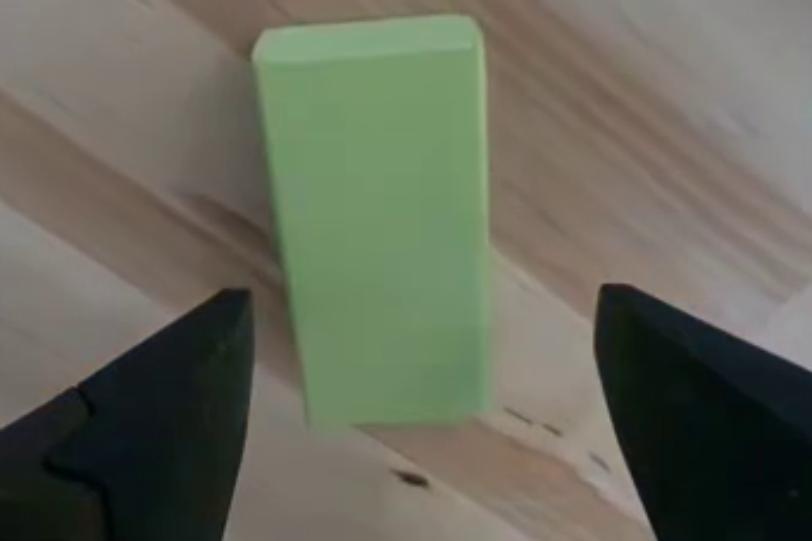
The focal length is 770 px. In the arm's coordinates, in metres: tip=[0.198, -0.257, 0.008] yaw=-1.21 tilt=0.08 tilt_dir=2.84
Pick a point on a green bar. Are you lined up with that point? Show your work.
Green bar: at (375, 220)
Going straight down, the gripper lands at: (433, 299)
Error right in the picture ~ -0.009 m
Error up in the picture ~ 0.013 m
Picture right, in the arm's axes = (cos(yaw), sin(yaw)) = (cos(-1.21), sin(-1.21)) = (0.353, -0.936)
Picture up, in the arm's axes = (-sin(yaw), cos(yaw)) = (0.936, 0.353)
Move = error right * picture right + error up * picture up = -0.009 * (0.353, -0.936) + 0.013 * (0.936, 0.353) = (0.009, 0.013) m
Target = tip + move = (0.198, -0.257) + (0.009, 0.013) = (0.207, -0.244) m
Length of the move = sqrt(0.009**2 + 0.013**2) = 0.016 m
Lined up (within 0.02 m)? 0.016 < 0.02, so yes
